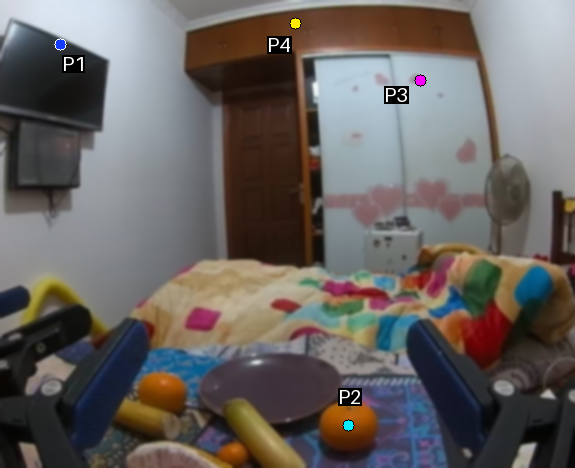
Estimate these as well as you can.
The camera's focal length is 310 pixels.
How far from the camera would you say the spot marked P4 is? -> Depth: 2.12 m.
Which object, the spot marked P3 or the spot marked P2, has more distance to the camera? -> The spot marked P3 is farther.
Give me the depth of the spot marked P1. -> It's roughly 0.95 m from the lens.
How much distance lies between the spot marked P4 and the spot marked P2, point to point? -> Around 2.69 m, point to point.
